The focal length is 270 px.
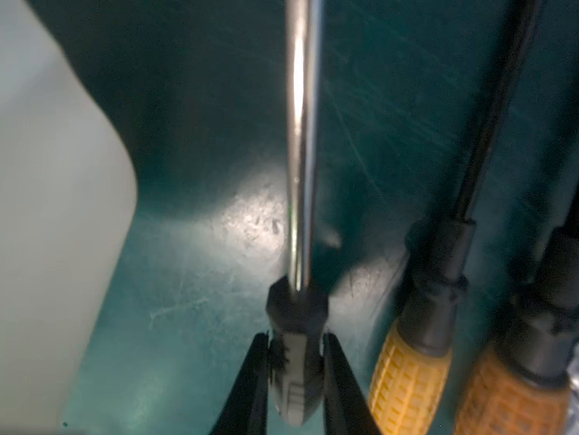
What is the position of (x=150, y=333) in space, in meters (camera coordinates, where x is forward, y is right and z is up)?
(0.142, -0.074, -0.057)

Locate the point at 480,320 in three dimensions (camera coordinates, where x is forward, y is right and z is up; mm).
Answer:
(98, 68, -34)

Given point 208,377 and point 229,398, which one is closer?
point 229,398

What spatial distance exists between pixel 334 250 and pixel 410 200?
30mm

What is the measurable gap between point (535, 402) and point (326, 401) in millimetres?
64

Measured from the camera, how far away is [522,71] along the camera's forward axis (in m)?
0.07

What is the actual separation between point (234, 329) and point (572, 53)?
0.14m

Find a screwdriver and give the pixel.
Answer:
(300, 140)

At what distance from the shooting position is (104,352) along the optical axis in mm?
158

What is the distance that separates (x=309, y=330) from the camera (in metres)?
0.08

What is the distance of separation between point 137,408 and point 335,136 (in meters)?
0.20

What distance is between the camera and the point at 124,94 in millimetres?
88

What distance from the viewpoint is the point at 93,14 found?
3.11 inches

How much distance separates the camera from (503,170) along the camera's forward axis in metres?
0.08

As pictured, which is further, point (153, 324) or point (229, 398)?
point (153, 324)

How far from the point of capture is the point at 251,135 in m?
0.09

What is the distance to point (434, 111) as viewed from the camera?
73 mm

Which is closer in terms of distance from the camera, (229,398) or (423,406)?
(229,398)
